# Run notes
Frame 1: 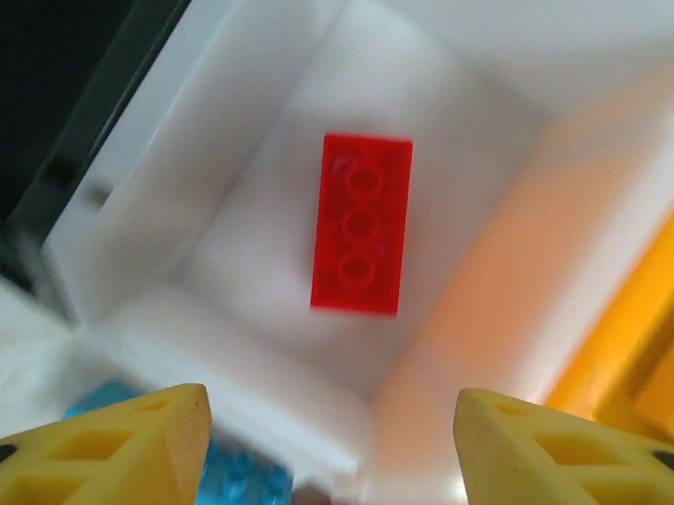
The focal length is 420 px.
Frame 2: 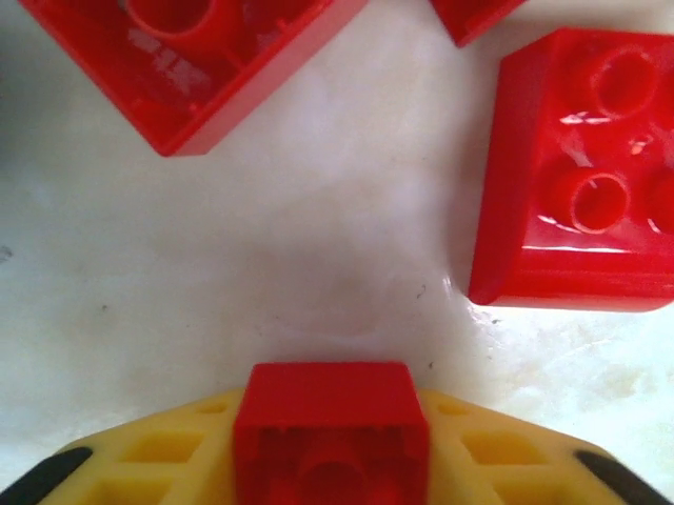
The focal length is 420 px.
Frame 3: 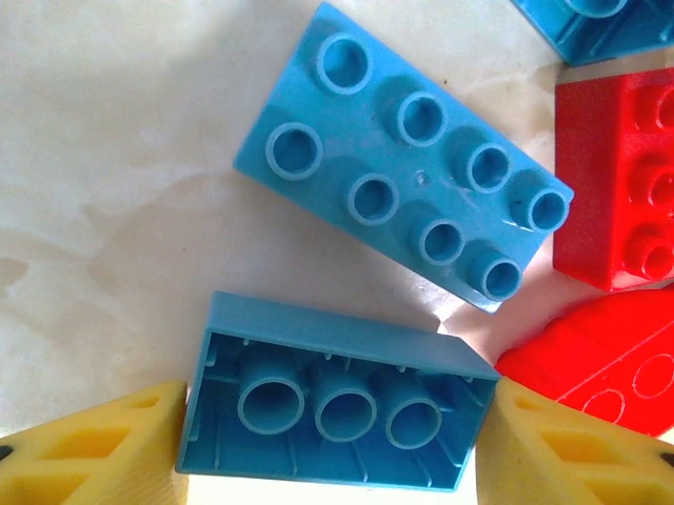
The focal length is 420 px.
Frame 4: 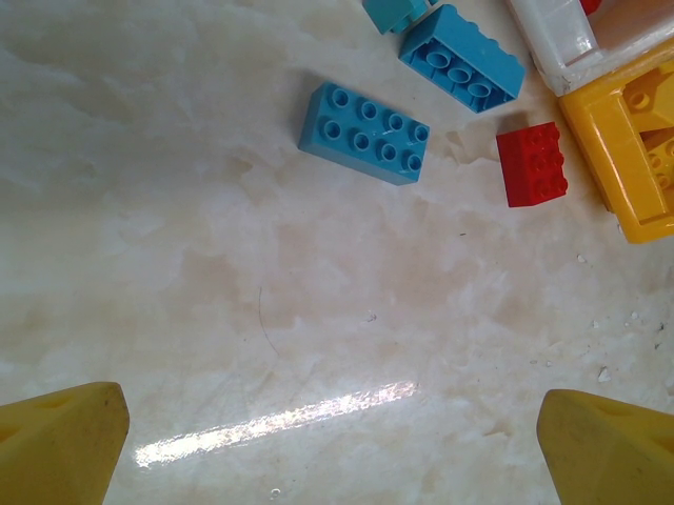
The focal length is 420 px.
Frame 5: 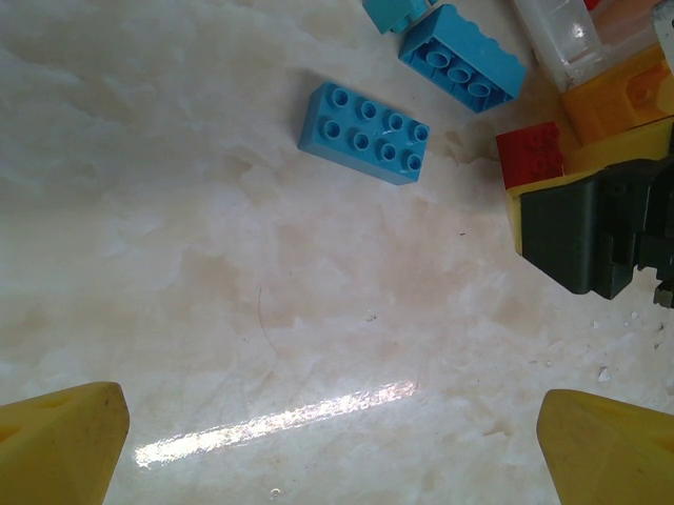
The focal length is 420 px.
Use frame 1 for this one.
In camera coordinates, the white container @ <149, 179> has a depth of 4.2 in.
